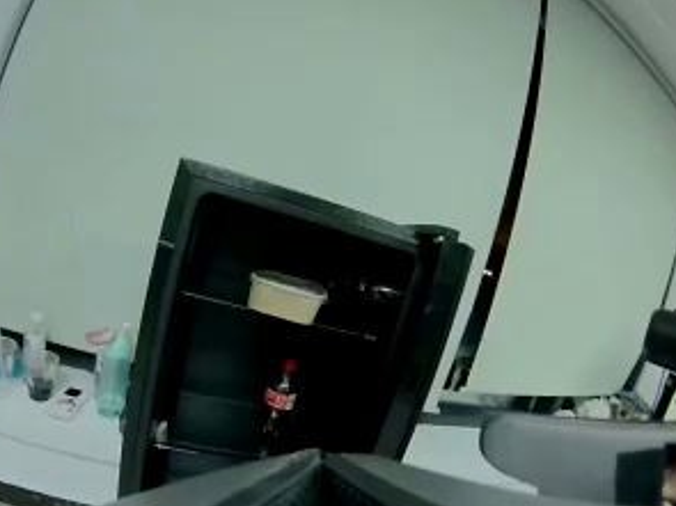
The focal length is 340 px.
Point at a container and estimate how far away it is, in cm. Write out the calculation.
Pixel: (283, 296)
Edge pixels: (250, 285), (320, 307)
Size in pixels = sqrt((320 - 250)^2 + (307 - 285)^2) = 73 px
Real size ≈ 10.6 cm
Distance from the camera = focal length * real size / size in pixels = 340 * 10.6 / 73 = 49.4 cm
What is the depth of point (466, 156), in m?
1.135
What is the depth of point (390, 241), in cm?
48.7
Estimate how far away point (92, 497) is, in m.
0.812
